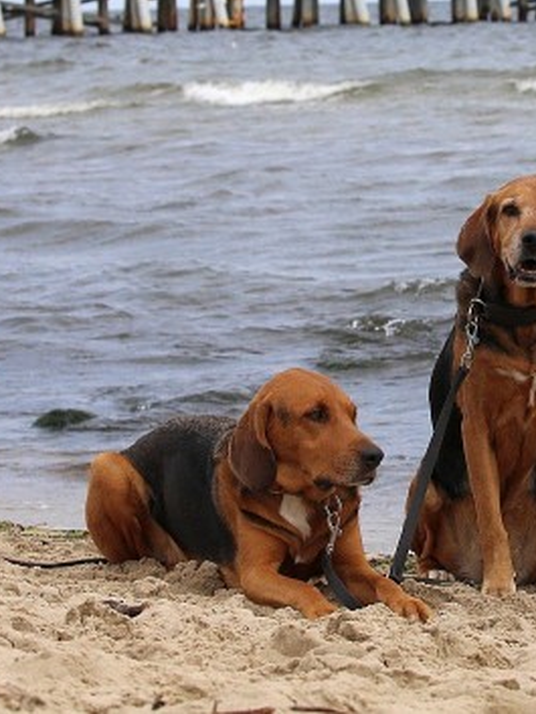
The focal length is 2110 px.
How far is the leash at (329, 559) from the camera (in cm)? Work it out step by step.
Edges: (333, 494), (355, 610)
Real size ~ 33.2 cm
Size in pixels = sqrt((355 - 333)**2 + (610 - 494)**2) = 118 px
Distance = focal length * real size / size in pixels = 2110 * 33.2 / 118 = 593.7 cm
